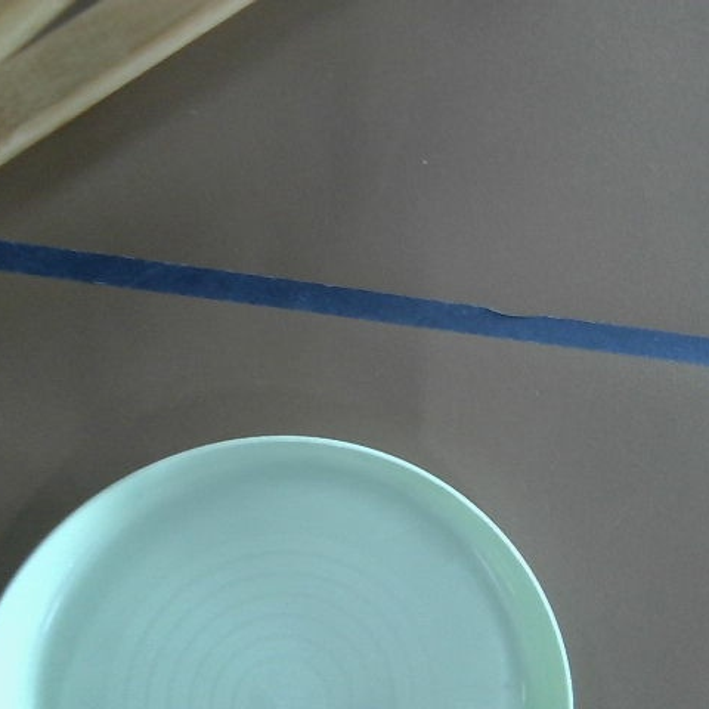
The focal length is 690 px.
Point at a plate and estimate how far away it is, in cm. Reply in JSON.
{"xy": [275, 572], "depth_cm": 23.5}
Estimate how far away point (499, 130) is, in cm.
23.9
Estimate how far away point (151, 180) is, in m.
0.231
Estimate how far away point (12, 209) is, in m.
0.228
